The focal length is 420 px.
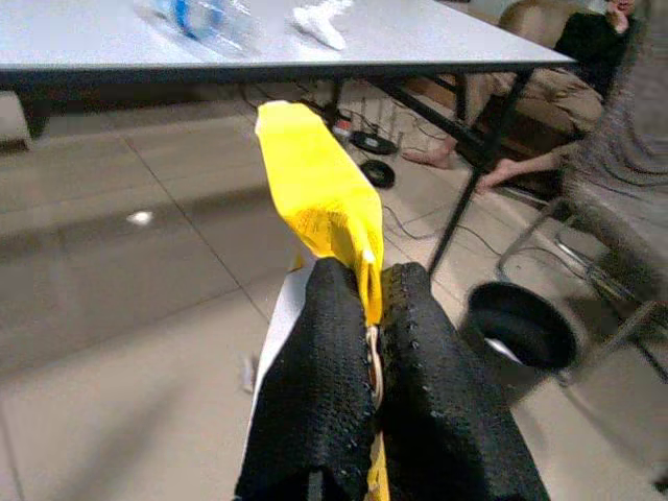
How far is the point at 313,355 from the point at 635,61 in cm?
123.6

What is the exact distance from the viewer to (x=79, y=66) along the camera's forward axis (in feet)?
1.132

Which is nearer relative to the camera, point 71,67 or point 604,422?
point 71,67

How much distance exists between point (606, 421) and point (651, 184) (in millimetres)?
632

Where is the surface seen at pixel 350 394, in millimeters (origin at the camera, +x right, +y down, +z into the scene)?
(2, 21, 59)

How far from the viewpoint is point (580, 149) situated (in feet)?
3.594

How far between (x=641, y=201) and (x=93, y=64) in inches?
48.16

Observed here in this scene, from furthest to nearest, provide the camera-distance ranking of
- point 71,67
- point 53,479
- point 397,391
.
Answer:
point 53,479
point 71,67
point 397,391

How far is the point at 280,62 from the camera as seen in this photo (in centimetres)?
45.5

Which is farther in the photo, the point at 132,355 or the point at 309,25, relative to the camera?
the point at 132,355

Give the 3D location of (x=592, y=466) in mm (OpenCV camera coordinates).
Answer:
(577, 495, 945)

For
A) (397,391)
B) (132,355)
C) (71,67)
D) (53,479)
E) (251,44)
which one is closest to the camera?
(397,391)

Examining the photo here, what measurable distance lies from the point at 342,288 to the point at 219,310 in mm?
1036

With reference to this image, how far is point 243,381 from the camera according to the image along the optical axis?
929 millimetres

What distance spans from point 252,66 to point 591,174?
3.282 feet

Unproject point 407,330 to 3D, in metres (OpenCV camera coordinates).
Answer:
(0.012, 0.014, 0.069)

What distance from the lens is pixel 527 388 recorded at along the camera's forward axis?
0.862m

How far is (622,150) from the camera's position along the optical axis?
1.071m

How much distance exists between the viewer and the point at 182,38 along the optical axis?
440 mm

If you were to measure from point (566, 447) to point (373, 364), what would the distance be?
1131 millimetres

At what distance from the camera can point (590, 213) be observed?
3.420 feet

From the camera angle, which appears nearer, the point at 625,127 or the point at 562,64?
the point at 562,64

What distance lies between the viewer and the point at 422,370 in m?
0.062
